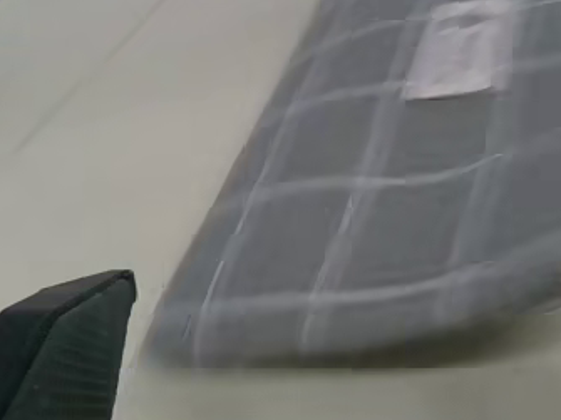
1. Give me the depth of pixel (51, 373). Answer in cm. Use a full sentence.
Pixel (51, 373) has a depth from the camera of 7.0 cm.
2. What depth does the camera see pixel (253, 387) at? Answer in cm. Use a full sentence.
The distance between the lens and pixel (253, 387) is 15.0 cm.
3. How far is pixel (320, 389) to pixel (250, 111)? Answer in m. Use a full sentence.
The actual distance between pixel (320, 389) and pixel (250, 111) is close to 0.138 m.
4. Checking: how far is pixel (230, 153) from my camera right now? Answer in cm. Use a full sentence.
The camera sees pixel (230, 153) at a depth of 23.7 cm.
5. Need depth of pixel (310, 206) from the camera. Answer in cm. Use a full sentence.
The range from the camera to pixel (310, 206) is 19.5 cm.
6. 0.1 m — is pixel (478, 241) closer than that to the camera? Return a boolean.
false
